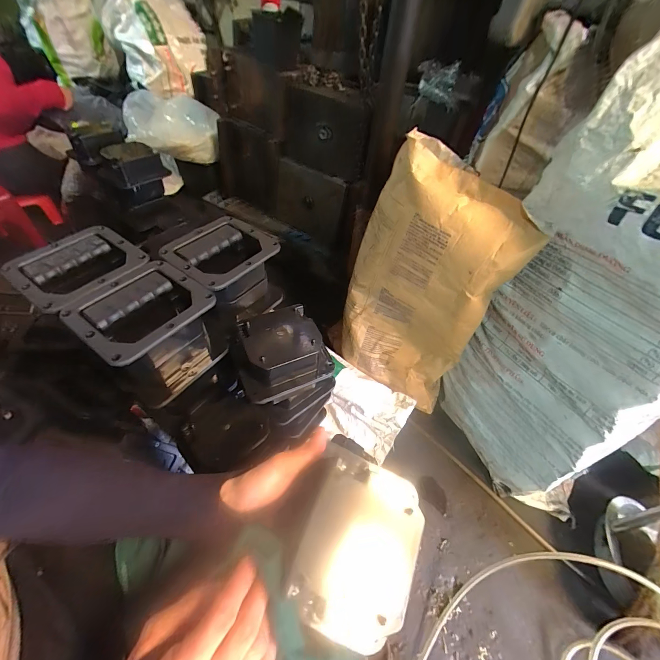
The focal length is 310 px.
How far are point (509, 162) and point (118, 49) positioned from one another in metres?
2.291

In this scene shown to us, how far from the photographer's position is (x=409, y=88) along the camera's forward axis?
978 millimetres

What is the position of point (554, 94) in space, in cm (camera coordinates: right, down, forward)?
(46.1, -48.4, 63.7)

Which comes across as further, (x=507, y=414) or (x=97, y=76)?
(x=97, y=76)

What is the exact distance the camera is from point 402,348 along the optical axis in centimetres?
87.3

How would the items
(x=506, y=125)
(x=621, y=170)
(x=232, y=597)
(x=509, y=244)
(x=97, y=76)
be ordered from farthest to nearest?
(x=97, y=76)
(x=506, y=125)
(x=509, y=244)
(x=621, y=170)
(x=232, y=597)

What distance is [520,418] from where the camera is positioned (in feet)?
2.394

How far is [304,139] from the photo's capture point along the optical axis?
44.70 inches

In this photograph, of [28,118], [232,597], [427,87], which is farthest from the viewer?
[28,118]

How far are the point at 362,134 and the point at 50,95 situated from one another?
1072mm

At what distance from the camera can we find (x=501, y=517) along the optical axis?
30.78 inches

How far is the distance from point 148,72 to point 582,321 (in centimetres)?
219.5

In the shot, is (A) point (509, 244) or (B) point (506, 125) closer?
(A) point (509, 244)

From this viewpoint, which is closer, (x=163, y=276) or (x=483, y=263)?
(x=163, y=276)

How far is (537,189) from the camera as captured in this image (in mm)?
565

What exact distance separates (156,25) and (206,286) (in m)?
2.095

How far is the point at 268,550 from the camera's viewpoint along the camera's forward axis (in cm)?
26.2

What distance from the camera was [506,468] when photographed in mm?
797

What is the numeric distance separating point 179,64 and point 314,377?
1.997 metres

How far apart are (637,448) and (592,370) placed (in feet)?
1.260

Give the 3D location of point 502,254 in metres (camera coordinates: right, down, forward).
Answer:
(0.321, -0.141, 0.578)

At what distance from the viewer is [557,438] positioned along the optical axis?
0.652m

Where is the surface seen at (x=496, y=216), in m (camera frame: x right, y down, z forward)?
(0.306, -0.208, 0.570)
